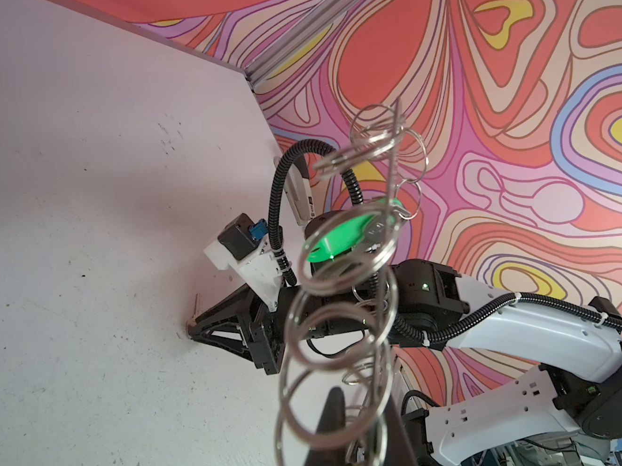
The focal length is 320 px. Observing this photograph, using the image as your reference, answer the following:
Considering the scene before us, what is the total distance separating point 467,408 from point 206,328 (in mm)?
367

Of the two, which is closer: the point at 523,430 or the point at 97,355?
the point at 97,355

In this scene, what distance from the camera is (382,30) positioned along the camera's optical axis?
2.236 feet

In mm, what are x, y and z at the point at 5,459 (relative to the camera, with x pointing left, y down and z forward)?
(208, 147, 256)

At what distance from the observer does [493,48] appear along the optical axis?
0.587 metres

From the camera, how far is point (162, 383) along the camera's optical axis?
0.352 meters

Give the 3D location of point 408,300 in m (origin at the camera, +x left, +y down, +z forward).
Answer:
(-0.096, 0.061, 0.296)

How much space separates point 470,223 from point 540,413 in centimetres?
39.6

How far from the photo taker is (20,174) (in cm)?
33.5

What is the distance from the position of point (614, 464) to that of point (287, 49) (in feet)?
3.746

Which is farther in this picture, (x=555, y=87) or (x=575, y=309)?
(x=555, y=87)

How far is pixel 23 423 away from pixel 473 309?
379mm

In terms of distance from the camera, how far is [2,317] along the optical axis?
284 mm

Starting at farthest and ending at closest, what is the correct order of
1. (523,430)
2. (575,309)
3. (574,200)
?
(574,200)
(523,430)
(575,309)

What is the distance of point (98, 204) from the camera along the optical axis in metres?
0.378

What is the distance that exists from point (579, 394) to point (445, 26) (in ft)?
2.145

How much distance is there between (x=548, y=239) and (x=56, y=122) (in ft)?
2.662

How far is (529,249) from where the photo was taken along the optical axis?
62.2cm

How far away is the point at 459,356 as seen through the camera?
73.9cm

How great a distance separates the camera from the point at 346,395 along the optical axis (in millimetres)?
577

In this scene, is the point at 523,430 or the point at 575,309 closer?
the point at 575,309

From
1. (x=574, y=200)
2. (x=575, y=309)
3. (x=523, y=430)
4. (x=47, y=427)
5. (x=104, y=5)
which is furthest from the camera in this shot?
(x=574, y=200)

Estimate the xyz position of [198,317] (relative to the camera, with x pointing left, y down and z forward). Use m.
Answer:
(0.126, 0.091, 0.391)
